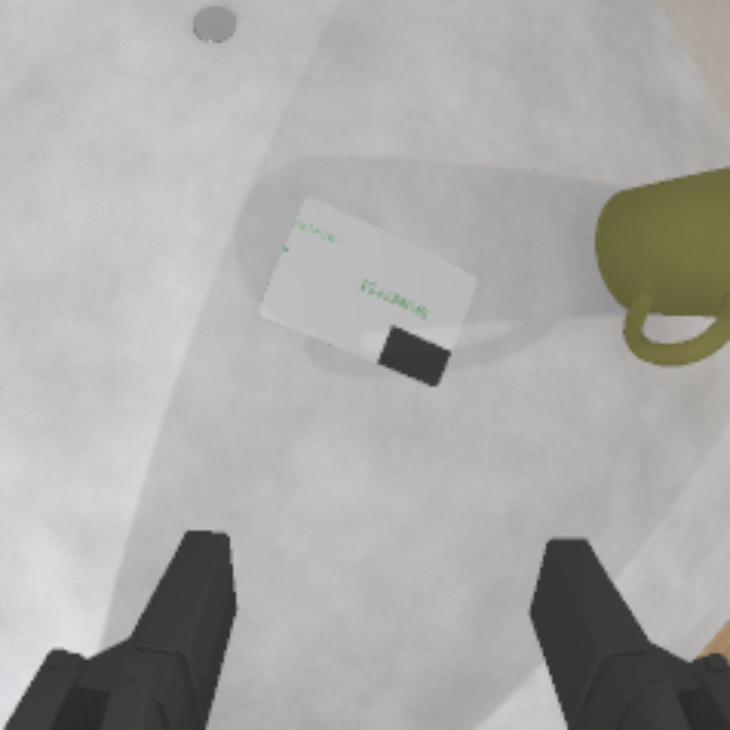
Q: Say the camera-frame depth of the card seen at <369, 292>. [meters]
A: About 0.24 meters
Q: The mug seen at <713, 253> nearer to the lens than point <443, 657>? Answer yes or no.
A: Yes
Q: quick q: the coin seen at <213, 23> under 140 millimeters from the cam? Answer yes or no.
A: No
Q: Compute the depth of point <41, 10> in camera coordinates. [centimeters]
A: About 19 centimeters
